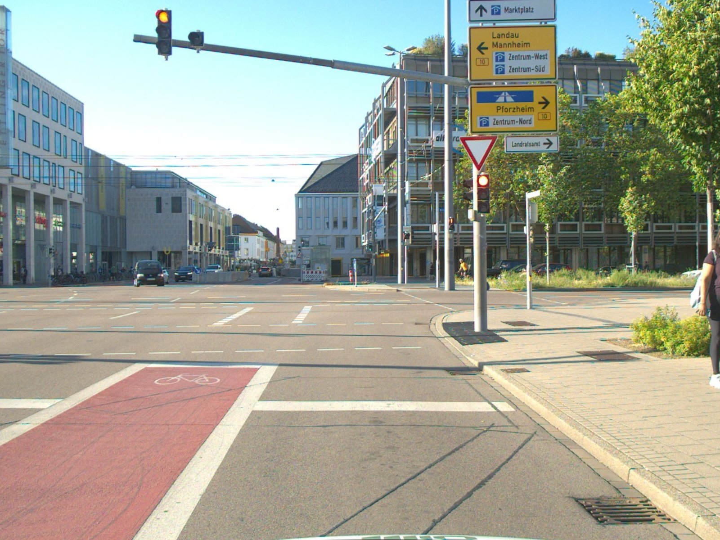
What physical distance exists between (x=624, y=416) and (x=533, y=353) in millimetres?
5012

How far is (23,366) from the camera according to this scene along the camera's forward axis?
33.9 feet

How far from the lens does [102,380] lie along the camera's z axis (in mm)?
9217

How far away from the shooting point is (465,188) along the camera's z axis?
210 ft

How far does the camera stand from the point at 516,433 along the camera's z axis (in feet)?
21.7

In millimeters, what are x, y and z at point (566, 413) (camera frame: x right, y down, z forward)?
(2003, 1324, 7004)

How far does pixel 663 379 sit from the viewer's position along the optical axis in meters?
8.55

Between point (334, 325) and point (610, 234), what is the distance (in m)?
60.5

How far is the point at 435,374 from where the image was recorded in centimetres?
996

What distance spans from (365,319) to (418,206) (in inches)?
2097

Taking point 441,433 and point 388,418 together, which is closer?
point 441,433

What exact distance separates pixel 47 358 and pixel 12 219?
66.6 meters

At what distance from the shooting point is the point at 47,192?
79702 mm

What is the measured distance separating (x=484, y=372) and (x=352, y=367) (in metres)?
1.91

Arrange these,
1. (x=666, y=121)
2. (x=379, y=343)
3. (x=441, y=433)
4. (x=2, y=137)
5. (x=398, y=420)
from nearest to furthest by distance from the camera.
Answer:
(x=441, y=433), (x=398, y=420), (x=666, y=121), (x=379, y=343), (x=2, y=137)

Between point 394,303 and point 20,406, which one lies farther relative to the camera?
point 394,303

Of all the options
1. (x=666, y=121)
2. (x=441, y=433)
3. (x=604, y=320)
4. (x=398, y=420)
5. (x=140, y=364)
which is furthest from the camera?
(x=604, y=320)

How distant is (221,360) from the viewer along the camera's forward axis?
36.9 ft

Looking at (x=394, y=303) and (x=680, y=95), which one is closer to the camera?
(x=680, y=95)

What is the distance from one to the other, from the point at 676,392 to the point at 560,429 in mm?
1892

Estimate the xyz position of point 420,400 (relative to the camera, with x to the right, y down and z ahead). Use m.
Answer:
(0.67, 1.38, 8.08)

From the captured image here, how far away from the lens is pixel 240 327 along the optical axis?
16.7m

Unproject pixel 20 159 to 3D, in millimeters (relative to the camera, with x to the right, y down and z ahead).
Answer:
(-33769, -10451, 73151)
